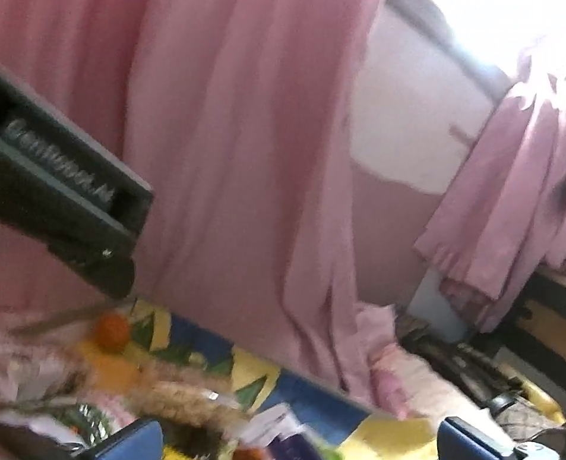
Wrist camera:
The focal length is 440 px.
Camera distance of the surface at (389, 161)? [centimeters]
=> ~69.9 centimeters
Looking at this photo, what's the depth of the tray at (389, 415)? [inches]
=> ~15.8 inches
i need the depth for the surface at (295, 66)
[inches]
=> ~20.7 inches
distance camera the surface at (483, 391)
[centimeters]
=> ~51.8 centimeters
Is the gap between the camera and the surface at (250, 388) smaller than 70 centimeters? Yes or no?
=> yes
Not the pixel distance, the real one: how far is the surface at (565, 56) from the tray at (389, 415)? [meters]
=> ~0.959 meters
